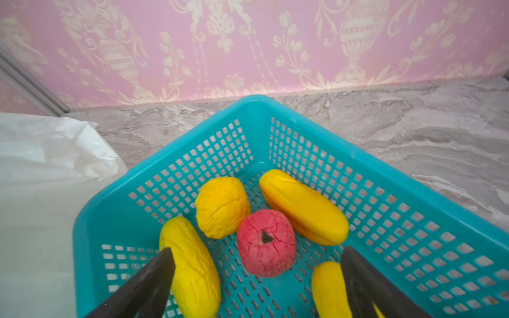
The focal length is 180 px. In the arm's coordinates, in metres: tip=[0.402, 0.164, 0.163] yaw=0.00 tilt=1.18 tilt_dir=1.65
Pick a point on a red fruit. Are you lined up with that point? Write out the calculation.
Red fruit: pixel (266, 234)
Spot straight below the gripper: (277, 293)
Error right in the picture ≈ -0.006 m
Error up in the picture ≈ 0.044 m
Picture right, in the arm's axes = (cos(yaw), sin(yaw)) = (cos(0.00), sin(0.00)) = (1.000, 0.000)
Picture up, in the arm's axes = (-sin(yaw), cos(yaw)) = (0.000, 1.000)
Move = error right * picture right + error up * picture up = -0.006 * (1.000, 0.000) + 0.044 * (0.000, 1.000) = (-0.006, 0.044) m
New position = tip + move = (0.402, 0.164) + (-0.006, 0.044) = (0.396, 0.208) m
Length of the move = sqrt((-0.006)^2 + 0.044^2) = 0.044 m
Lined up (within 0.02 m)? 0.044 >= 0.02, so no
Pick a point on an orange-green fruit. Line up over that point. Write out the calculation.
Orange-green fruit: pixel (317, 219)
Spot straight below the gripper: (277, 293)
Error right in the picture ≈ 0.054 m
Error up in the picture ≈ 0.063 m
Picture right, in the arm's axes = (cos(yaw), sin(yaw)) = (cos(0.00), sin(0.00)) = (1.000, 0.000)
Picture up, in the arm's axes = (-sin(yaw), cos(yaw)) = (0.000, 1.000)
Move = error right * picture right + error up * picture up = 0.054 * (1.000, 0.000) + 0.063 * (0.000, 1.000) = (0.054, 0.063) m
New position = tip + move = (0.402, 0.164) + (0.054, 0.063) = (0.456, 0.227) m
Length of the move = sqrt(0.054^2 + 0.063^2) = 0.083 m
Lined up before the move (within 0.02 m)? 0.083 >= 0.02, so no
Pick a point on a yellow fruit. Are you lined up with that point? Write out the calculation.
Yellow fruit: pixel (221, 203)
Spot straight below the gripper: (277, 293)
Error right in the picture ≈ -0.061 m
Error up in the picture ≈ 0.082 m
Picture right, in the arm's axes = (cos(yaw), sin(yaw)) = (cos(0.00), sin(0.00)) = (1.000, 0.000)
Picture up, in the arm's axes = (-sin(yaw), cos(yaw)) = (0.000, 1.000)
Move = error right * picture right + error up * picture up = -0.061 * (1.000, 0.000) + 0.082 * (0.000, 1.000) = (-0.061, 0.082) m
New position = tip + move = (0.402, 0.164) + (-0.061, 0.082) = (0.341, 0.246) m
Length of the move = sqrt((-0.061)^2 + 0.082^2) = 0.102 m
Lined up (within 0.02 m)? 0.102 >= 0.02, so no
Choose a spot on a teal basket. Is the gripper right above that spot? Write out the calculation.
Teal basket: pixel (439, 252)
Spot straight below the gripper: (277, 293)
Error right in the picture ≈ 0.144 m
Error up in the picture ≈ 0.020 m
Picture right, in the arm's axes = (cos(yaw), sin(yaw)) = (cos(0.00), sin(0.00)) = (1.000, 0.000)
Picture up, in the arm's axes = (-sin(yaw), cos(yaw)) = (0.000, 1.000)
Move = error right * picture right + error up * picture up = 0.144 * (1.000, 0.000) + 0.020 * (0.000, 1.000) = (0.144, 0.020) m
New position = tip + move = (0.402, 0.164) + (0.144, 0.020) = (0.546, 0.184) m
Length of the move = sqrt(0.144^2 + 0.020^2) = 0.145 m
Lined up (within 0.02 m)? 0.145 >= 0.02, so no
